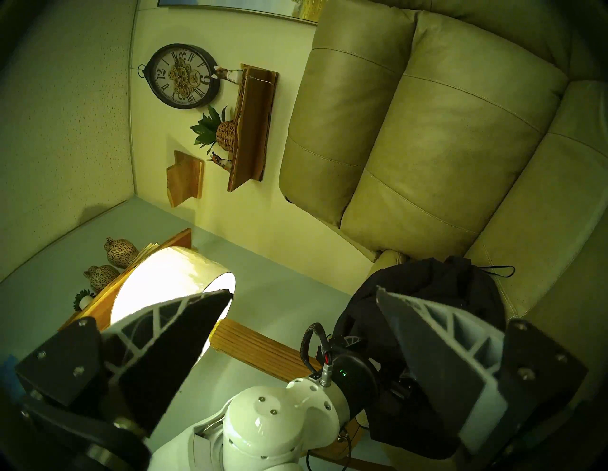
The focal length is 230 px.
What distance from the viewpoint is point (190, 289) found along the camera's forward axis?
28.60 inches

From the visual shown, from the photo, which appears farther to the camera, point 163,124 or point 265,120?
point 163,124

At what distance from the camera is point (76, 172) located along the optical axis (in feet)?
4.219

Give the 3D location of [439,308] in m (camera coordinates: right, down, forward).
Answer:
(0.050, 0.028, 0.079)

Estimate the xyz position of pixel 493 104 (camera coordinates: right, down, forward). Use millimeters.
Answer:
(398, -262, 396)

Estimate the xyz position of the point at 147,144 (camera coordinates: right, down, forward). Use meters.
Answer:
(-1.138, -0.644, 1.585)

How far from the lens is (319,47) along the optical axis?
58.4 centimetres

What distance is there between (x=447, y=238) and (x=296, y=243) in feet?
3.724

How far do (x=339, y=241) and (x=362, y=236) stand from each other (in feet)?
2.421

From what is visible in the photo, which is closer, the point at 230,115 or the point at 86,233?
the point at 230,115

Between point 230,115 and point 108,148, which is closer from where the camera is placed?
point 230,115

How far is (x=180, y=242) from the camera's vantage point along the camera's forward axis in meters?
1.441

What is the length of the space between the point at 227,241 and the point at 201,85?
43.17 inches

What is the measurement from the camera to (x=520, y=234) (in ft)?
1.215

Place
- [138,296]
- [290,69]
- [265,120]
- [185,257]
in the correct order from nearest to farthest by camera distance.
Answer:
[138,296]
[185,257]
[290,69]
[265,120]

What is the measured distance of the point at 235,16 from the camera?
98.4cm

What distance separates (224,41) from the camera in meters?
1.070

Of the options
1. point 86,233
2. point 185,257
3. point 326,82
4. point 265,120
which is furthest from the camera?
point 86,233

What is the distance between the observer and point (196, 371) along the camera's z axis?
1024mm

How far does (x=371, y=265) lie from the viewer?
150.2 cm

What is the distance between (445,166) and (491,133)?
0.120 m

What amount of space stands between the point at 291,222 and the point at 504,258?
1241mm

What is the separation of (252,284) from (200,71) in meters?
1.329
